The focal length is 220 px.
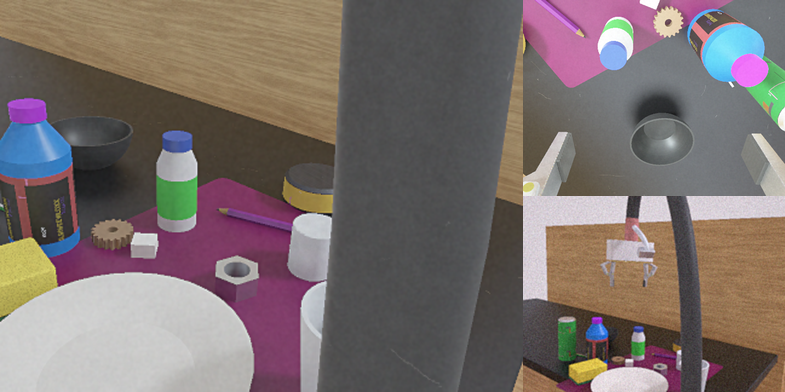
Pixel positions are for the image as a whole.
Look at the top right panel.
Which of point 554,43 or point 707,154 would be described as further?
point 707,154

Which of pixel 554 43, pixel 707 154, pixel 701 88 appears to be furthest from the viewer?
pixel 707 154

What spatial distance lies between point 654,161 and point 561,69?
0.781ft

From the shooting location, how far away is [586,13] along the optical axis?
312 millimetres

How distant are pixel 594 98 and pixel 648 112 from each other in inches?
4.07

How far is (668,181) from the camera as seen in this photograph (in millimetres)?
525

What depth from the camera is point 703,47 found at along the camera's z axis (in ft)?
0.87

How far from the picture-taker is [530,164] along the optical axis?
0.47m

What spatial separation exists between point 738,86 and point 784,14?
125 mm

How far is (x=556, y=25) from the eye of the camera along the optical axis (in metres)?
0.32

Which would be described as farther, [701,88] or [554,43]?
[701,88]

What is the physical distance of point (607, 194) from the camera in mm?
537

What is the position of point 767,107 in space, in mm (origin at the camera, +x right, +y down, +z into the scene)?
(143, 12, 293)

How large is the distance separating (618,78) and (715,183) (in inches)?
13.95

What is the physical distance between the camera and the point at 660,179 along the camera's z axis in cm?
51.8

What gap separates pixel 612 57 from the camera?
24.2 centimetres

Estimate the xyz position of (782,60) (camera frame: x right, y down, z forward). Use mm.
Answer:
(207, -62, 377)
